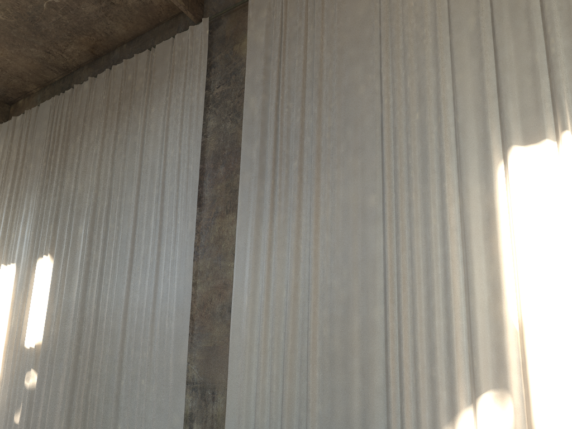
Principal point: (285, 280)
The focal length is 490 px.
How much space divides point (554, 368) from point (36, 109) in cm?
1311

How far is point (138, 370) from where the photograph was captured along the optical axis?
8624mm

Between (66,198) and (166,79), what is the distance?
11.5 ft

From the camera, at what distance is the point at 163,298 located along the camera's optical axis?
8.62 metres

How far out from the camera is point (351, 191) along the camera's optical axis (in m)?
6.99

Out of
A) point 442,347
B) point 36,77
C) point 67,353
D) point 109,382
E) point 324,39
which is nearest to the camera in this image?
point 442,347

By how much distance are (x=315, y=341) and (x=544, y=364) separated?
2823 millimetres

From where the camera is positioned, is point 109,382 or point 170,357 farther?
point 109,382

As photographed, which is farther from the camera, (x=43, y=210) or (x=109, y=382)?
(x=43, y=210)

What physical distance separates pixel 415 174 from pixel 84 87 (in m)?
8.84

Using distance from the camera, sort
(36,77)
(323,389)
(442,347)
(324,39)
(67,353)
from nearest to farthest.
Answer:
(442,347), (323,389), (324,39), (67,353), (36,77)

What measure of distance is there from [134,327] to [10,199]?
629 cm

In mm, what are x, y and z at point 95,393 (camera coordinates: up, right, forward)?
(-2086, -3522, 9090)

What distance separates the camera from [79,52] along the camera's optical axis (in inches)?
460

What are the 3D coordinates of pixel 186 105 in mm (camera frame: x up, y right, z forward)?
(3356, -1901, 9412)

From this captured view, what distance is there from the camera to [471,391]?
5653mm

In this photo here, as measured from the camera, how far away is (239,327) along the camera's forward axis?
760 cm

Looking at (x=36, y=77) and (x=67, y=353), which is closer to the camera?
(x=67, y=353)

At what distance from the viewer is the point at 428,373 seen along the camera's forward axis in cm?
592

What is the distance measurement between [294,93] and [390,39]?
5.56ft

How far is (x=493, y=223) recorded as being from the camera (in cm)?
582

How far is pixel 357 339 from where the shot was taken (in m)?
6.49

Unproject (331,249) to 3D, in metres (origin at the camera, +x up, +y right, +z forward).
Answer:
(0.44, 0.65, 7.00)
